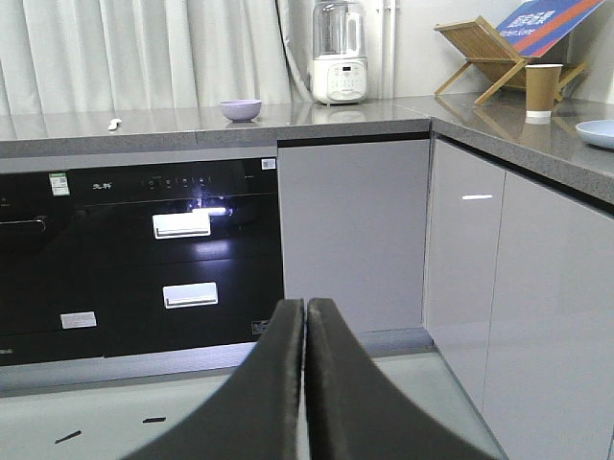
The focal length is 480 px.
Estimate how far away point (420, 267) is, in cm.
156.7
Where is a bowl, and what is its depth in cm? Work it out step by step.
Position in the image: (237, 109)
Opposite edges: (222, 110), (259, 110)
Size in the image = 259 - 222 = 37 px
Physical size: about 11.1 cm
Distance from the camera = focal length * physical size / size in the image = 480 * 11.1 / 37 = 144.0 cm
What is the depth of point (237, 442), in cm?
6.2
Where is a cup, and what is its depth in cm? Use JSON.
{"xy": [542, 76], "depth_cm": 121.5}
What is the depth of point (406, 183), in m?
1.46
